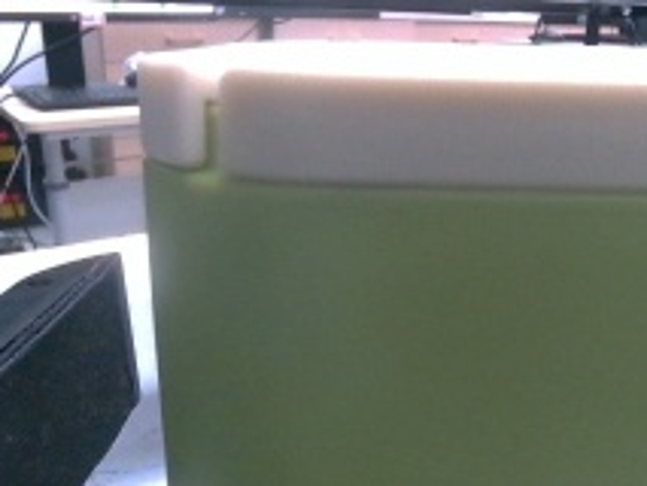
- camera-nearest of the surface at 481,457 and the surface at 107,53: surface at 481,457
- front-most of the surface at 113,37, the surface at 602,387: surface at 602,387
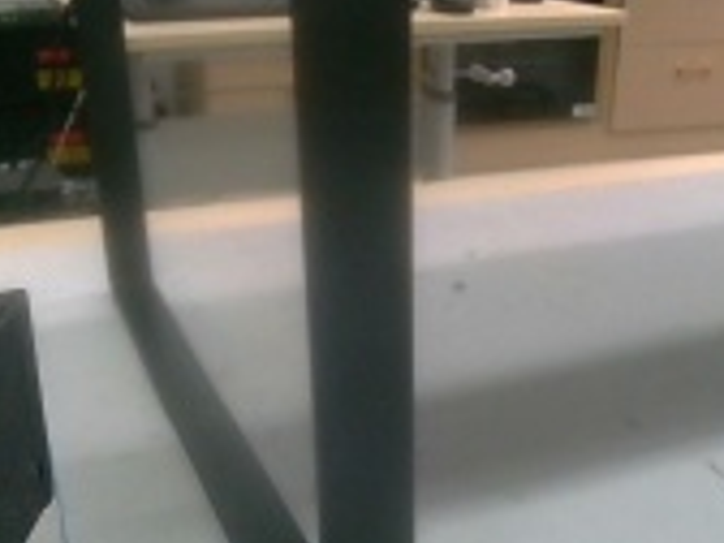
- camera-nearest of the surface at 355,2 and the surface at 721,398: surface at 355,2
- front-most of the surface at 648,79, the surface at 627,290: surface at 627,290
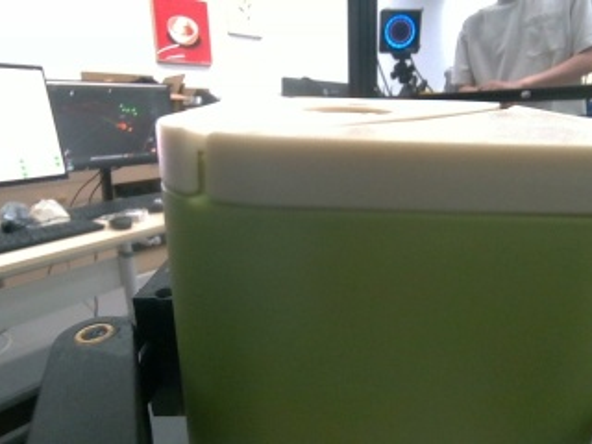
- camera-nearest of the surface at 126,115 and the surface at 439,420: surface at 439,420
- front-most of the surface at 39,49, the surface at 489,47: surface at 489,47
